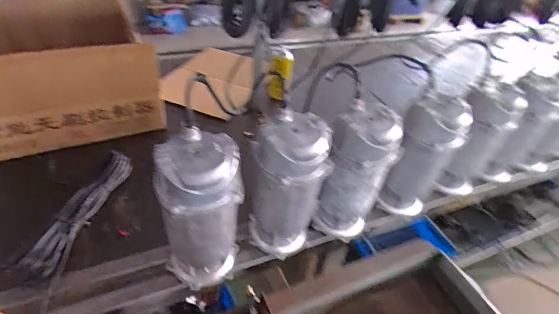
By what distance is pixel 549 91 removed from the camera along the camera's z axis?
2.712 feet

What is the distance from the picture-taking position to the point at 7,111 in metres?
0.819

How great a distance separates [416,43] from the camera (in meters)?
1.583

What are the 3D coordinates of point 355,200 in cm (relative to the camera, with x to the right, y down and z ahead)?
(15.9, 9.1, 72.1)

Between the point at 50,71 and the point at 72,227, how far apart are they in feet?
1.223

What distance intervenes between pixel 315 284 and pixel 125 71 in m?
0.673

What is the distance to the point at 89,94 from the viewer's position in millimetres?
879

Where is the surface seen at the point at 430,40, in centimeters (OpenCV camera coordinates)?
(70.0, -54.1, 160.0)

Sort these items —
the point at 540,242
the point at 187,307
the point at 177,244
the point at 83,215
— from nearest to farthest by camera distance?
the point at 177,244 < the point at 83,215 < the point at 187,307 < the point at 540,242

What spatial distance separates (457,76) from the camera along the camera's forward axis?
5.130 feet

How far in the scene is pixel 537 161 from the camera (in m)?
1.051

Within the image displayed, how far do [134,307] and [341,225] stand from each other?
45.8 centimetres

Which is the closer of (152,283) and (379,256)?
(152,283)

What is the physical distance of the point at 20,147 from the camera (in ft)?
2.902

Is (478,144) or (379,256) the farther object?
(478,144)

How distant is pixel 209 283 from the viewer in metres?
0.668

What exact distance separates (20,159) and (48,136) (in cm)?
8.8

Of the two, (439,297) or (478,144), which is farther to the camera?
(478,144)

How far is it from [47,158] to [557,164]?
1.509 meters

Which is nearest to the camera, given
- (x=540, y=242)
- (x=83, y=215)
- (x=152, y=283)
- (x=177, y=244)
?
(x=177, y=244)

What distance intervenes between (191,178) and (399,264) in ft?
1.703

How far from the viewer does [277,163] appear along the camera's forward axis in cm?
58.8

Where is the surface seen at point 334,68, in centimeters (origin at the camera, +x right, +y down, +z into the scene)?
(12.2, -19.8, 76.7)
